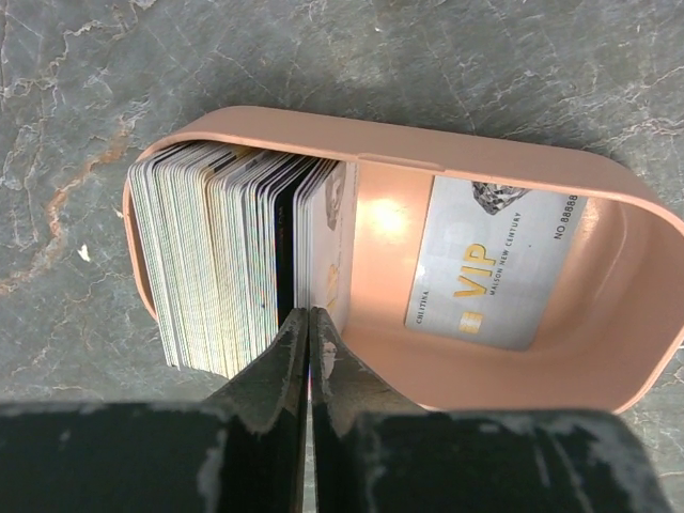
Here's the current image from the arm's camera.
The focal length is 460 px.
- Looking at this photo, is the surface at 439,257 or the surface at 534,113 farther from where the picture was taken? Return JSON.
- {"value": "surface at 439,257"}
- the depth at the surface at 218,346, in meters? Return JSON.
- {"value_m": 0.165}
- Estimate depth: the surface at 615,134. Answer in meters. Return JSON.
- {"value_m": 0.160}
- please estimate depth for the surface at 208,310
Answer in meters. Return JSON.
- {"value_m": 0.157}
- Which is nearer to the camera, would you say: the surface at 568,432 or the surface at 211,184? Return JSON.
- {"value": "surface at 568,432"}
- What's the straight distance from the surface at 211,184 over to the surface at 615,134, in meters? Return JSON.
- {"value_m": 0.134}
